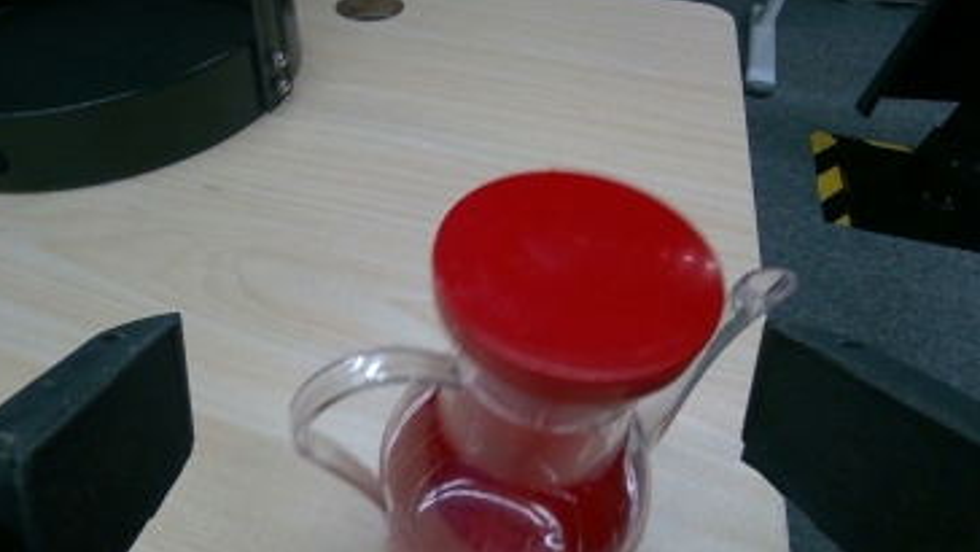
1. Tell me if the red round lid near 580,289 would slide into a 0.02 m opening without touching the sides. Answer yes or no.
no
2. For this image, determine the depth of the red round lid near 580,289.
85 mm
